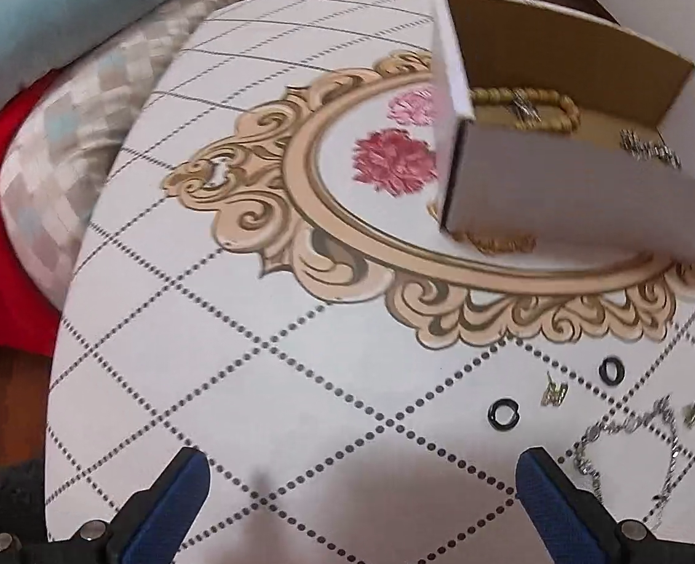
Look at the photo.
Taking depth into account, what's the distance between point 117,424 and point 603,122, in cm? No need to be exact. 34 centimetres
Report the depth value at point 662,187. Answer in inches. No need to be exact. 4 inches
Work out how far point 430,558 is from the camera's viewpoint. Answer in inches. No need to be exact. 5 inches
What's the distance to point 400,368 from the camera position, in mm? 151 millimetres
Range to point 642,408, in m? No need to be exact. 0.13 metres
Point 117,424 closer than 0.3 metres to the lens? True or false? true
